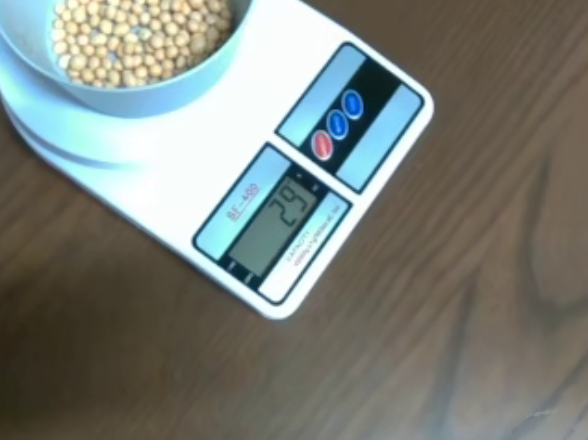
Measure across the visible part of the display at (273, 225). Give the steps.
Physical size ≈ 5.1 cm
Opposite edges: (243, 266), (302, 187)
Size in the image = √((302 - 243)² + (266 - 187)²) = 99 px
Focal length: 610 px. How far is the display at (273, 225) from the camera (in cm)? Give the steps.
Depth = focal length · physical size / size in the image = 610 · 5.1 / 99 = 31.4 cm
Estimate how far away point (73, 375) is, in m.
0.304
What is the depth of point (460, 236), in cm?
32.6
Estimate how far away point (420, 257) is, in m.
0.323
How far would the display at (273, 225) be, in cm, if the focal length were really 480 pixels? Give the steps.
Depth = focal length · physical size / size in the image = 480 · 5.1 / 99 = 24.7 cm
